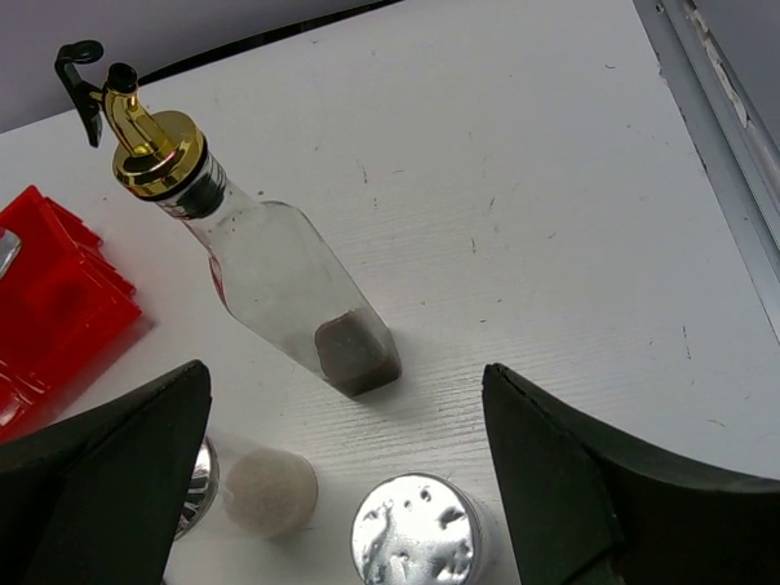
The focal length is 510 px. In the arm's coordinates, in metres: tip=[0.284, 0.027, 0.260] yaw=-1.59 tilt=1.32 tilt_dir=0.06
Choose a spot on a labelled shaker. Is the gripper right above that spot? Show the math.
Labelled shaker: pixel (425, 545)
Spot straight below the gripper: (459, 475)
Offset right in the image: about 0.003 m
Offset up in the image: about -0.047 m
Image right, in the arm's axes = (cos(yaw), sin(yaw)) = (cos(-1.59), sin(-1.59)) = (-0.019, -1.000)
Image up, in the arm's axes = (-sin(yaw), cos(yaw)) = (1.000, -0.019)
Move = offset right * image right + offset up * image up = 0.003 * (-0.019, -1.000) + (-0.047) * (1.000, -0.019) = (-0.047, -0.002) m
Target = tip + move = (0.284, 0.027) + (-0.047, -0.002) = (0.237, 0.025) m
Length of the move = sqrt((-0.047)^2 + (-0.002)^2) = 0.047 m
Lined up (within 0.02 m)? 0.047 >= 0.02, so no
